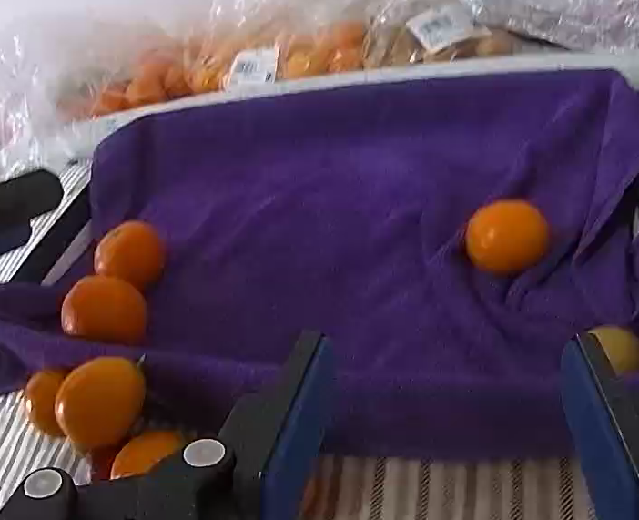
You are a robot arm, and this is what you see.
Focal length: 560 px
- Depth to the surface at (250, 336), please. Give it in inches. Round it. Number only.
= 10
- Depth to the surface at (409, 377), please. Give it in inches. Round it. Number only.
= 7
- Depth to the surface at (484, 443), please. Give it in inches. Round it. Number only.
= 7
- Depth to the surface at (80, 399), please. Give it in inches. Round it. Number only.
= 8
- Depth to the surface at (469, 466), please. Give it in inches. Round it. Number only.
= 7
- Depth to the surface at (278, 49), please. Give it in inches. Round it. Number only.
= 17
